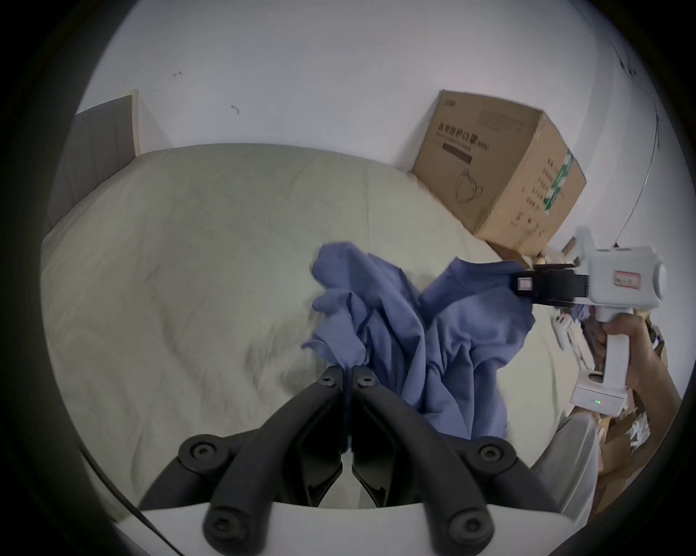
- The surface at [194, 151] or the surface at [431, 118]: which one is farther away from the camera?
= surface at [431, 118]
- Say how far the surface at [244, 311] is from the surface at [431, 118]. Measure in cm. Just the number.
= 115.9
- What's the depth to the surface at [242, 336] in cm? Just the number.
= 20.8
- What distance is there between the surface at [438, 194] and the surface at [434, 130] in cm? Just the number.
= 36.1
